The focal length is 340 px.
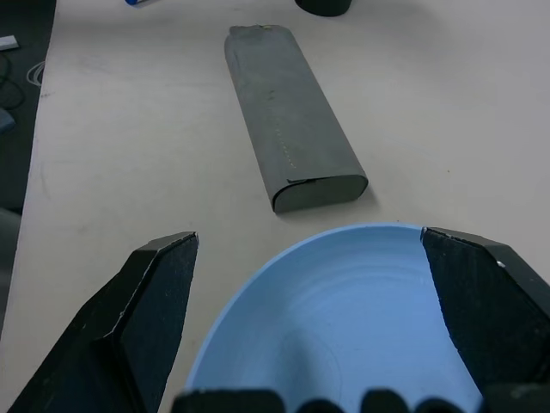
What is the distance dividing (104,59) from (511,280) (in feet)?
0.819

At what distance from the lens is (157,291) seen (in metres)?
0.069

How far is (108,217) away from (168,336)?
0.099 metres

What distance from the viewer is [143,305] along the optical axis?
0.206ft

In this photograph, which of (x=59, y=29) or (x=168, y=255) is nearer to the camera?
(x=168, y=255)

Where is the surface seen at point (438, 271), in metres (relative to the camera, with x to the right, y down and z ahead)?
(0.044, 0.017, 0.089)

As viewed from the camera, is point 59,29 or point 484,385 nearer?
point 484,385

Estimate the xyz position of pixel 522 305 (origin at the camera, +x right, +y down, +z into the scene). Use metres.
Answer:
(0.046, 0.018, 0.062)

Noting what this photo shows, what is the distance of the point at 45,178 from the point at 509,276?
0.189 metres

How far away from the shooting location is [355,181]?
168 mm

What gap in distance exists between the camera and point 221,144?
0.633 feet

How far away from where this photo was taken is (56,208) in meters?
0.156

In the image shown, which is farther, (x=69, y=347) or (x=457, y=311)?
(x=457, y=311)

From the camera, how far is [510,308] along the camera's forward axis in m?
0.065

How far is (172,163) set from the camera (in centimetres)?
18.0

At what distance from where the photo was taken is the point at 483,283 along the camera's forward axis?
2.83 inches
